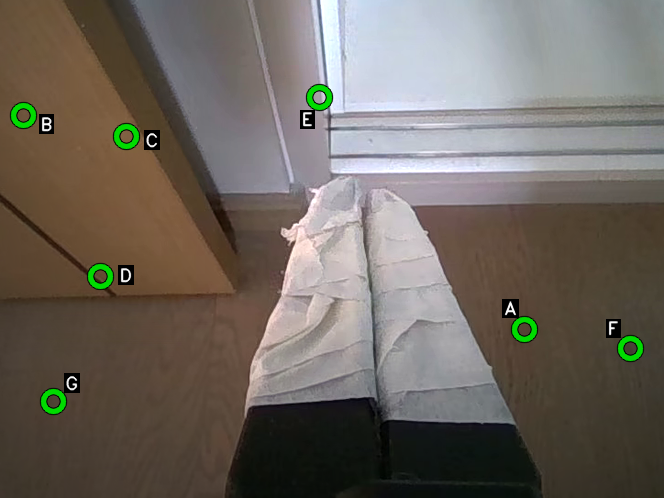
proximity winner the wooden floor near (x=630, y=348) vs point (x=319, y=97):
point (x=319, y=97)
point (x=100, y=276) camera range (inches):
25.9
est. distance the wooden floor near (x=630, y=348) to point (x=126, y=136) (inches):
23.7
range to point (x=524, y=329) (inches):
28.4
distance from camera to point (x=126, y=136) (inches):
16.0
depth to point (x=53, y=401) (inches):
26.9
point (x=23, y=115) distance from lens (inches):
15.0
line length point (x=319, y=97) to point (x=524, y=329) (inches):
14.5
